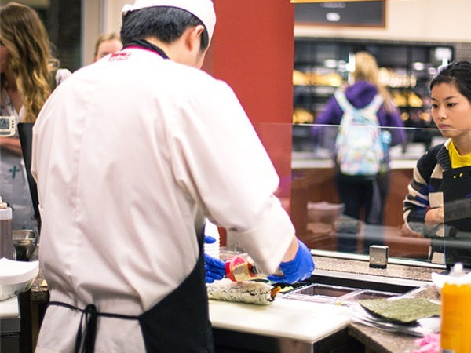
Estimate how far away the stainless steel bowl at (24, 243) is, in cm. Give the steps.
Edges: (25, 229), (25, 261)
Real size ≈ 11.1 cm
Apparent size = 261 - 229 = 32 px
Focal length ≈ 760 px
Distance from the camera = focal length * real size / apparent size = 760 * 11.1 / 32 = 263.6 cm
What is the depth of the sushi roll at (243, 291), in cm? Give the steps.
Edges: (206, 284), (279, 292)
Real size ≈ 21.4 cm
Apparent size = sqrt((279 - 206)^2 + (292 - 284)^2) = 73 px
Distance from the camera = focal length * real size / apparent size = 760 * 21.4 / 73 = 222.8 cm
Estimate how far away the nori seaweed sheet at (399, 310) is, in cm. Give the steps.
Edges: (359, 303), (440, 306)
Real size ≈ 21.3 cm
Apparent size = sqrt((440 - 359)^2 + (306 - 303)^2) = 81 px
Distance from the camera = focal length * real size / apparent size = 760 * 21.3 / 81 = 199.9 cm
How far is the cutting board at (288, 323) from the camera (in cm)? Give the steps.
Edges: (209, 306), (348, 324)
Real size ≈ 37.5 cm
Apparent size = sqrt((348 - 209)^2 + (324 - 306)^2) = 140 px
Distance from the camera = focal length * real size / apparent size = 760 * 37.5 / 140 = 203.6 cm
